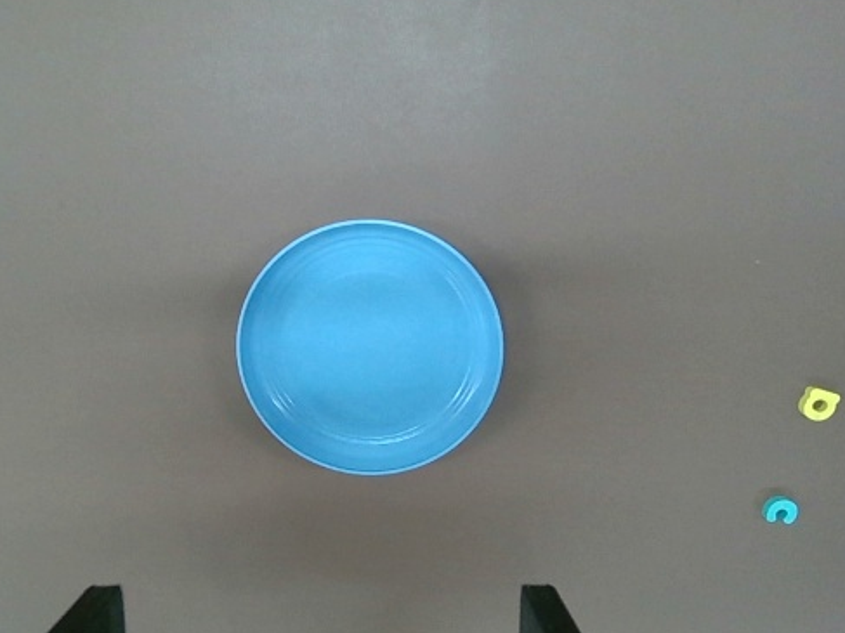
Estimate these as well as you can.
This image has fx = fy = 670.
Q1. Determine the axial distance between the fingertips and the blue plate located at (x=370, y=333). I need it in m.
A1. 0.356

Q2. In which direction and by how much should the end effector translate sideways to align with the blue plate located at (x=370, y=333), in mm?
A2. right: 13

